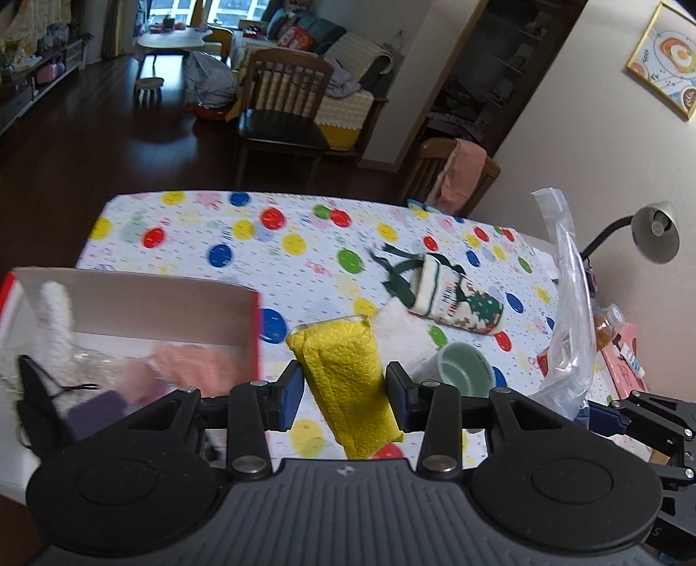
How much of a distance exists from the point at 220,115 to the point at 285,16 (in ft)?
6.92

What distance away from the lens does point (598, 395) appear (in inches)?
20.86

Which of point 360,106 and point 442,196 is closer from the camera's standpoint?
point 442,196

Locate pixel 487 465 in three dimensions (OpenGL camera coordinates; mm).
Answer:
(29, -36, -55)

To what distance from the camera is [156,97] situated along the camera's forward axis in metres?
2.08

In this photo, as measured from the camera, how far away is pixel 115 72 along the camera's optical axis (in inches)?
88.60

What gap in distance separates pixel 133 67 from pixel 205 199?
369.5cm

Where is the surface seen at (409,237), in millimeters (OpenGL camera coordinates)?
(121, 99, -606)

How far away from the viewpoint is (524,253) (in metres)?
0.75

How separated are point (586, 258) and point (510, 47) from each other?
3111 millimetres

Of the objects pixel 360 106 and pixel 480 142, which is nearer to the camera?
pixel 360 106

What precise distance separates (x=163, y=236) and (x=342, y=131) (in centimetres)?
163.2

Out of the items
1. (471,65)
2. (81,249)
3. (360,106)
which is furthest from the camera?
(471,65)

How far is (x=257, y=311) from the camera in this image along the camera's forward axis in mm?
276

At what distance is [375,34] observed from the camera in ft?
6.02

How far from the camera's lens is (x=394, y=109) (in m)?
1.90

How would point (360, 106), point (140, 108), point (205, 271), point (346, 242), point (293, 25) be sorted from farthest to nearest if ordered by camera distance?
point (293, 25) → point (140, 108) → point (360, 106) → point (346, 242) → point (205, 271)

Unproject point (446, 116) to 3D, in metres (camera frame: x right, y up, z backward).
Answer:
(1.043, 1.780, -2.901)

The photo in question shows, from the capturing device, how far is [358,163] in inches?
82.25

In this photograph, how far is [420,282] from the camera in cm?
49.0

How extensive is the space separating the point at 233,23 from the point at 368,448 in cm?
487.3

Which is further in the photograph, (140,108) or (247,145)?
(140,108)

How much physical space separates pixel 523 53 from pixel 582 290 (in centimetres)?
329.6
